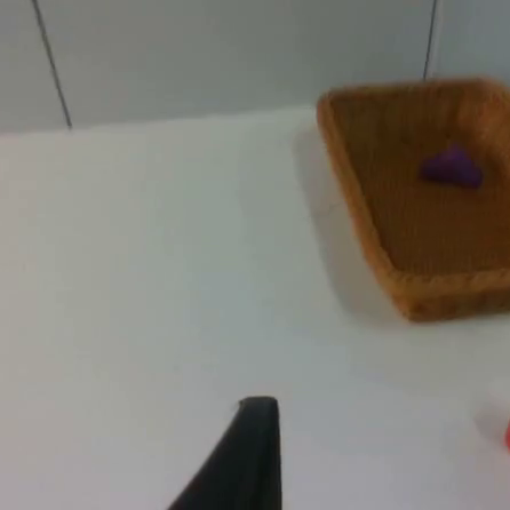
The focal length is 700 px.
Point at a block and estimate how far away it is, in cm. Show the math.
Location: (453, 166)
Endpoints: (425, 161), (481, 169)
Size in the image = √((481 − 425)² + (169 − 161)²) = 57 px
Physical size ≈ 5.4 cm
Distance from the camera = focal length × physical size / size in the image = 700 × 5.4 / 57 = 66.3 cm
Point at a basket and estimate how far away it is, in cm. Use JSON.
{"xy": [476, 288], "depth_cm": 51.8}
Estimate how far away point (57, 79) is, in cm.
78.1
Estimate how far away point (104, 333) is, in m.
0.555
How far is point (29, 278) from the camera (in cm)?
60.3
